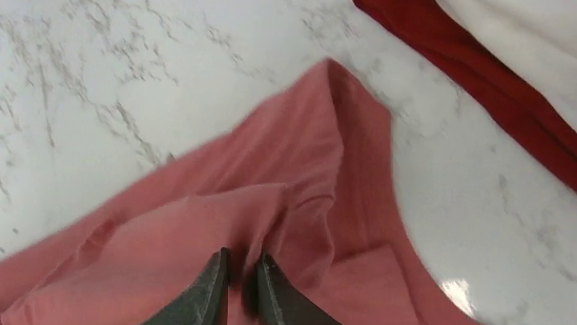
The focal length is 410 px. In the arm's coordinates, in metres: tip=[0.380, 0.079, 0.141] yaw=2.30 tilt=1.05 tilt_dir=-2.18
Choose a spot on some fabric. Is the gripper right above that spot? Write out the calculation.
Fabric: at (409, 13)
Spot straight below the gripper: (303, 263)
Gap right in the picture ≈ 0.065 m
Gap up in the picture ≈ 0.140 m
Picture right, in the arm's axes = (cos(yaw), sin(yaw)) = (cos(2.30), sin(2.30)) = (-0.666, 0.746)
Picture up, in the arm's axes = (-sin(yaw), cos(yaw)) = (-0.746, -0.666)
Move = gap right × picture right + gap up × picture up = 0.065 × (-0.666, 0.746) + 0.140 × (-0.746, -0.666) = (-0.148, -0.045) m
Target = tip + move = (0.380, 0.079) + (-0.148, -0.045) = (0.232, 0.034) m
Distance to move = √((-0.148)² + (-0.045)²) = 0.155 m
Lined up (within 0.02 m)? 0.155 ≥ 0.02, so no
